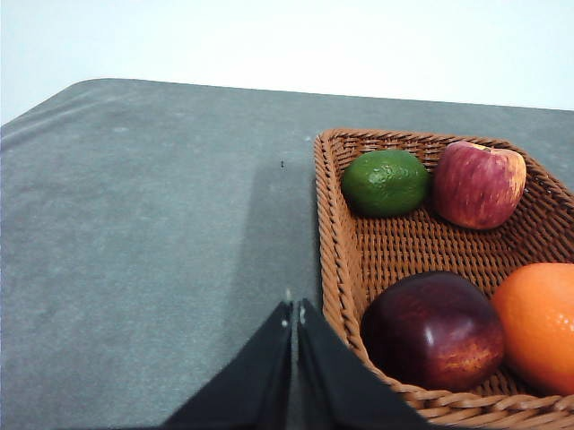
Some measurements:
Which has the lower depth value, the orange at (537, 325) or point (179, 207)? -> the orange at (537, 325)
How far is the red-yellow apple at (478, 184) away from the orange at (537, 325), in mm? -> 142 millimeters
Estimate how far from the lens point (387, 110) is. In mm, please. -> 660 millimeters
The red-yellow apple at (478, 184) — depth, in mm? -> 320 millimeters
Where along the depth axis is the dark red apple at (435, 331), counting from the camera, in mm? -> 189 millimeters
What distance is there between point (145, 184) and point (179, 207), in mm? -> 58 millimeters
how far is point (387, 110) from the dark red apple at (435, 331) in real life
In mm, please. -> 527 millimeters
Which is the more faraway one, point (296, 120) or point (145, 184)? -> point (296, 120)
